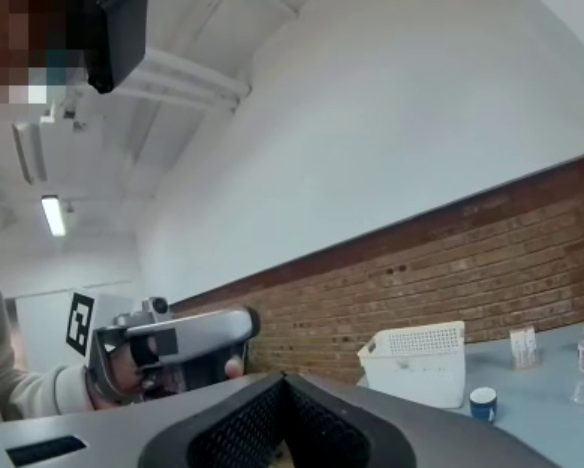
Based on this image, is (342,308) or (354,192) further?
(342,308)

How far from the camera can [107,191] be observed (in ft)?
8.017

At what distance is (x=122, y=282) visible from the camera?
3314 millimetres

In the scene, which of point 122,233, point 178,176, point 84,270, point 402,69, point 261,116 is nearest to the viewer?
point 402,69

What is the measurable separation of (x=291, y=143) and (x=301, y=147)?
0.304 feet

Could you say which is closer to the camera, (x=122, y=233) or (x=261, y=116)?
(x=261, y=116)

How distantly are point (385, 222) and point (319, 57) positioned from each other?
105.5 centimetres

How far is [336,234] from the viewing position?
3.870 feet

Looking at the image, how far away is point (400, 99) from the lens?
3.095ft

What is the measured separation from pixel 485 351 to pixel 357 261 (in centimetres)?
77.4

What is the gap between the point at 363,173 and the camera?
1.078m

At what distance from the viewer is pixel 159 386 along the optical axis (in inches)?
6.66

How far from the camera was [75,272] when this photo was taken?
2835mm

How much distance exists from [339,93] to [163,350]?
1357 mm

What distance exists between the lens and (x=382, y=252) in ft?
3.787

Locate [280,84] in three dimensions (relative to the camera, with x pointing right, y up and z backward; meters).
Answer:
(-0.068, 1.003, -1.406)

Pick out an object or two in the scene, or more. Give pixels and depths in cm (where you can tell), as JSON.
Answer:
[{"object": "cup", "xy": [485, 405]}, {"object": "basket", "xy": [415, 363], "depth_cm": 57.8}]

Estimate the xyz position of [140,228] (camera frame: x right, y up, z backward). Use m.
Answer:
(-2.641, 0.144, -3.512)
